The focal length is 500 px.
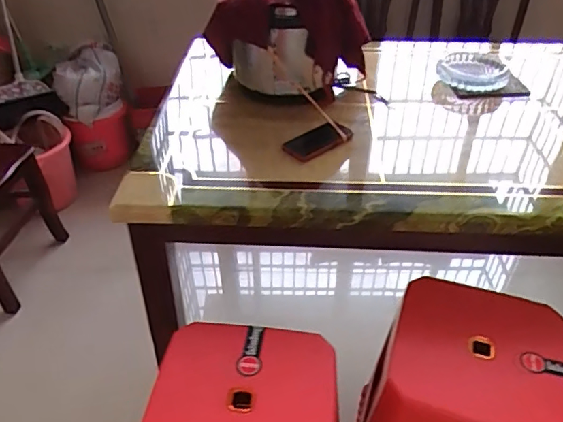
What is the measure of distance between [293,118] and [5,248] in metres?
1.549

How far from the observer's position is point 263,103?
1421mm

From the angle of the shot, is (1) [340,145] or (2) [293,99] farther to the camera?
(2) [293,99]

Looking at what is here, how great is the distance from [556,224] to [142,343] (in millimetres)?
1498

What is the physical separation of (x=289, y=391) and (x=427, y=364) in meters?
0.241

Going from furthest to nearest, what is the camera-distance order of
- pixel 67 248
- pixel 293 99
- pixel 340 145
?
pixel 67 248, pixel 293 99, pixel 340 145

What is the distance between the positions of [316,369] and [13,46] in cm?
244.7

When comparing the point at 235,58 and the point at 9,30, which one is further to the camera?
the point at 9,30

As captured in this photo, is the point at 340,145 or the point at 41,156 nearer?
the point at 340,145

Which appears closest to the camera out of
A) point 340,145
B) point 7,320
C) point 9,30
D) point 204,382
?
point 204,382

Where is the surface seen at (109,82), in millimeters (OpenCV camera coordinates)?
(-858, -642, 2510)

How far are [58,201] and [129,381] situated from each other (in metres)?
0.968

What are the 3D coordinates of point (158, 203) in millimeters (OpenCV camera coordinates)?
(-265, -15, 1077)

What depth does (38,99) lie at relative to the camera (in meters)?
2.368

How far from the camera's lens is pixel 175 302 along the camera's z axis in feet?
4.138

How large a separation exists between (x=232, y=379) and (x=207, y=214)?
0.343 metres

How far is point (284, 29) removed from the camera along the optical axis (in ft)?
4.075

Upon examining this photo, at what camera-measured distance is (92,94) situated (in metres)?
2.469

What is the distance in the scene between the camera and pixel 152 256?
1.172 meters

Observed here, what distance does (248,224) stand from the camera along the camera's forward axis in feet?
3.362

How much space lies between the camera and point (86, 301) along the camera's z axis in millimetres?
2117

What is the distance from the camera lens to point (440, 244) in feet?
3.421

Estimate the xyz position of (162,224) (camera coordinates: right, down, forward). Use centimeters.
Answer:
(-24.9, 2.9, 104.7)
